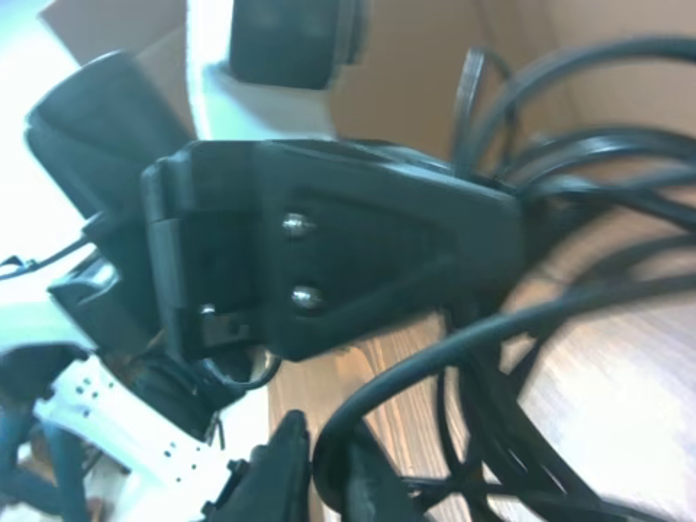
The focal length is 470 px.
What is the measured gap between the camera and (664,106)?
736mm

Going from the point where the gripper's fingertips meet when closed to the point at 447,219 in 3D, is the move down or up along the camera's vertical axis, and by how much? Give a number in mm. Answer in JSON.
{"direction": "up", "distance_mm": 44}

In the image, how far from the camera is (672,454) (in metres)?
0.46

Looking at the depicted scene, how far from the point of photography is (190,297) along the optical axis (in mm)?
141

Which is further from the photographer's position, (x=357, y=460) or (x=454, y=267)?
(x=454, y=267)

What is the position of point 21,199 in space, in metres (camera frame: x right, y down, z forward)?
(-1.550, -0.292, 2.139)

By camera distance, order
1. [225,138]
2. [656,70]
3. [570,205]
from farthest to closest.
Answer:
[656,70] > [225,138] > [570,205]

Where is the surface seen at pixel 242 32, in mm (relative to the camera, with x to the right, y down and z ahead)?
(-32, -69, 140)

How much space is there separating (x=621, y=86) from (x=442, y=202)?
0.86m

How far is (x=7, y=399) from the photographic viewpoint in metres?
0.38

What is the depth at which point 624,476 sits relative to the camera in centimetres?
46.5

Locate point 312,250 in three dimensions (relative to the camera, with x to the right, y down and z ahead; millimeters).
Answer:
(-10, -3, 132)

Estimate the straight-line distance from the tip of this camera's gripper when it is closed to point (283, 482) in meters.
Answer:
0.03

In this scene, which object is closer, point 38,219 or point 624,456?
point 624,456

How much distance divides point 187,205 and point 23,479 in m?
2.55

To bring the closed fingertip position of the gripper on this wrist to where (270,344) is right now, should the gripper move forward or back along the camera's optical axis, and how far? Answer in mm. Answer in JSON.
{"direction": "forward", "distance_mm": 52}

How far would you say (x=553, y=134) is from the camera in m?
0.95

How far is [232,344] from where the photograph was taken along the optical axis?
0.503 ft

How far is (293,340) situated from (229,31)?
0.10m

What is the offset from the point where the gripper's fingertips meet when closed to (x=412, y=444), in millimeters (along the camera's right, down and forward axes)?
(88, 204, 520)

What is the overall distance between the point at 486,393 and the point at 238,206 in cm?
8.5

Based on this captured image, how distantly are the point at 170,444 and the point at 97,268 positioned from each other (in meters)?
0.27

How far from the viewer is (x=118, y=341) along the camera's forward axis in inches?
10.09

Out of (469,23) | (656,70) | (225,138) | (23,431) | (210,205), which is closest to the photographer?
(210,205)

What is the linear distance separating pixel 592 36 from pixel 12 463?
2606 millimetres

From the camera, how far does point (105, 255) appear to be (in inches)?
9.25

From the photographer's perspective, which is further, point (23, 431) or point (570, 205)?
point (23, 431)
